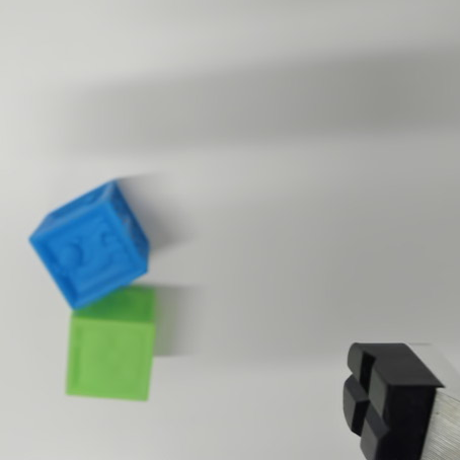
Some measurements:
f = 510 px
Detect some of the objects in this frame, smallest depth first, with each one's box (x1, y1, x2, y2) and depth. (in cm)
1. blue cube: [29, 181, 149, 309]; 30.6 cm
2. green cube: [67, 287, 155, 400]; 31.9 cm

